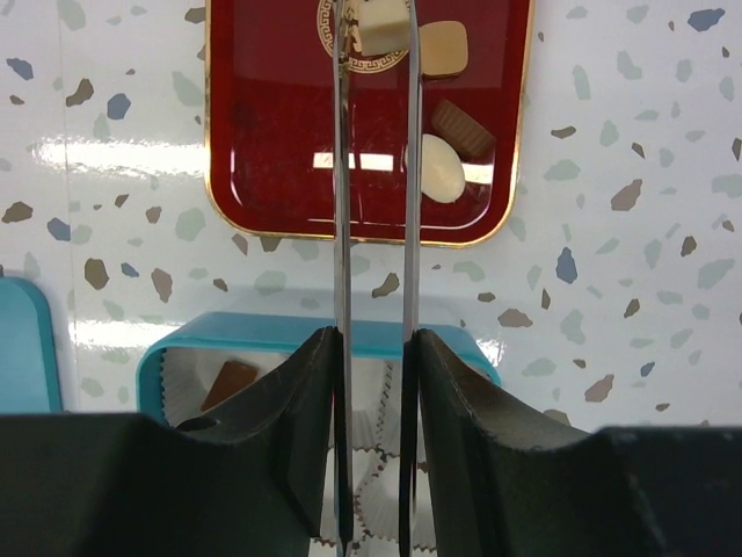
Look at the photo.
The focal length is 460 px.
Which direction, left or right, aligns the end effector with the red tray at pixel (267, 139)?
left
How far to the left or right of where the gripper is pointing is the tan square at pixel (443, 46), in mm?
right: 35 mm
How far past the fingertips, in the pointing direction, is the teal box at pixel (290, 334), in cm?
about 5.2 cm
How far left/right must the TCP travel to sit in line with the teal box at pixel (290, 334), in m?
left: 0.046 m
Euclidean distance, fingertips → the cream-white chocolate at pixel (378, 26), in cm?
about 17.5 cm
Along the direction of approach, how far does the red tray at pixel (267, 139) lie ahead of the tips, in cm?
about 14.8 cm
